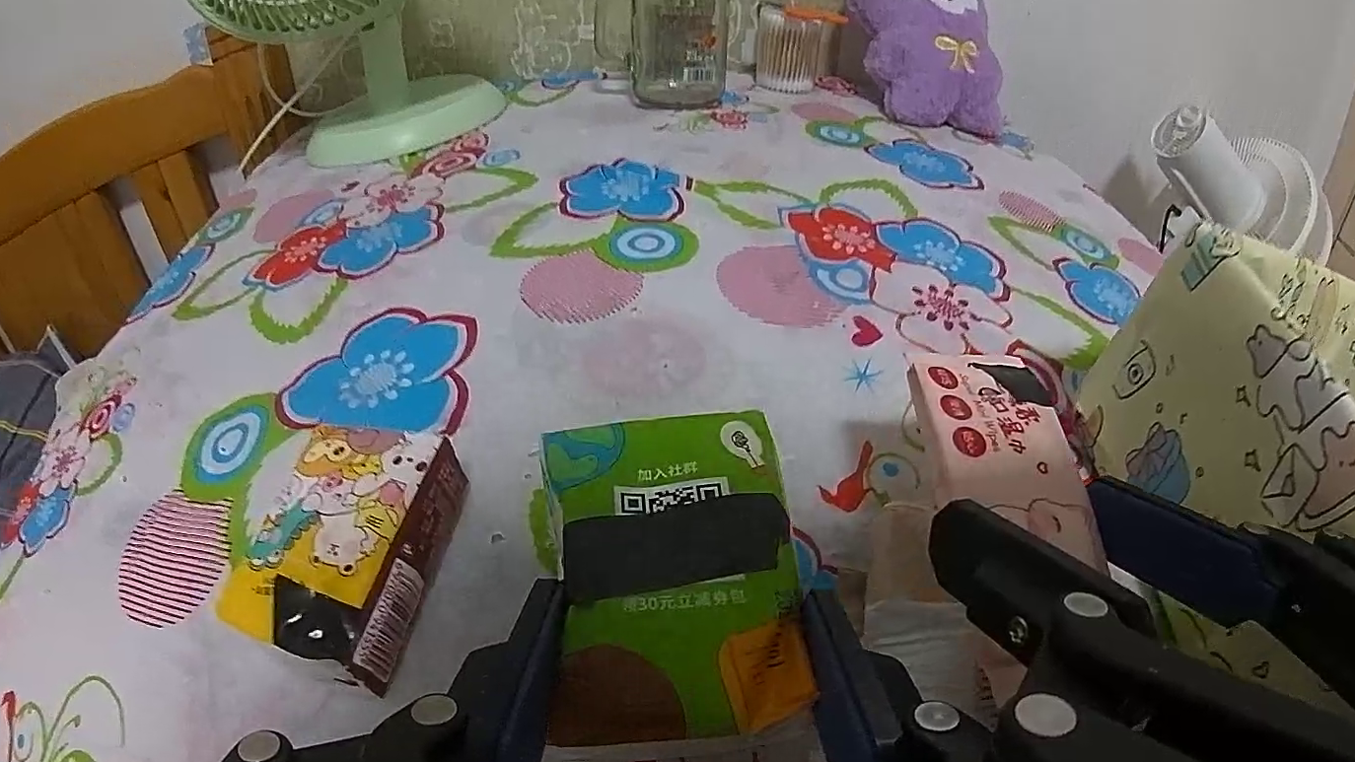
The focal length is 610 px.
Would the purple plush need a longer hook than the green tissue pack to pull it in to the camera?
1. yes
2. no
1

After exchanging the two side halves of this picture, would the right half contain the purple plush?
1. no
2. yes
1

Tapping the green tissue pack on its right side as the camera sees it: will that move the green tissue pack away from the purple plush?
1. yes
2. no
1

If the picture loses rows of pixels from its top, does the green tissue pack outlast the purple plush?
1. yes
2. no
1

